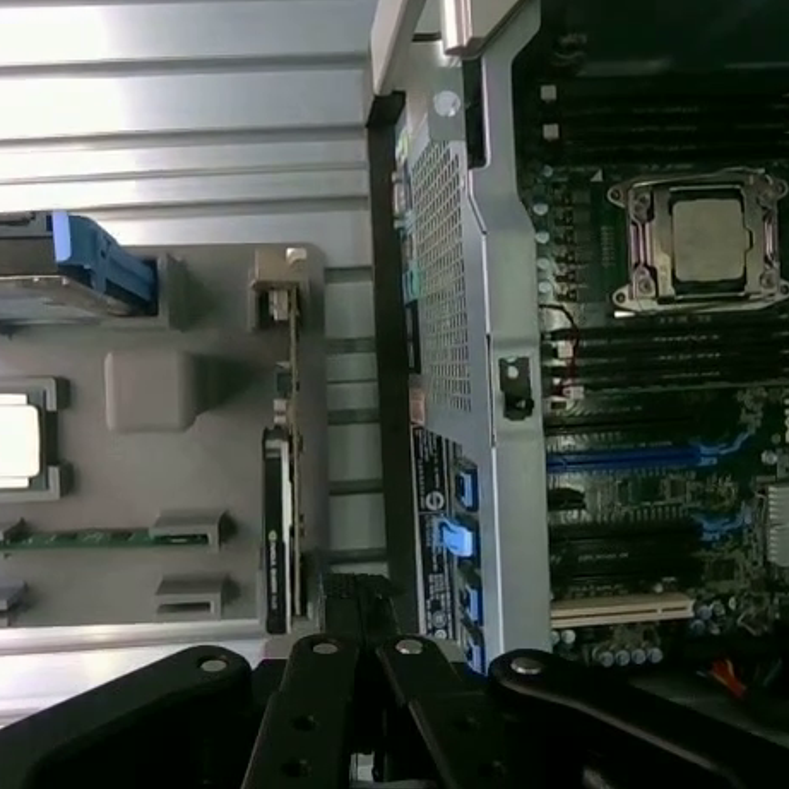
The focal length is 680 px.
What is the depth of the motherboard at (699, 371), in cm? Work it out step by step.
True span ≈ 31.3 cm
Edges: (694, 75), (704, 648)
Apparent span = √((704 − 694)² + (648 − 75)²) = 573 px
Distance = focal length × true span / apparent span = 680 × 31.3 / 573 = 37.1 cm
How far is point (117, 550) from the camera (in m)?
0.37
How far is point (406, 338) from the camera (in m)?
0.36
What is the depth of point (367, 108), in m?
0.35
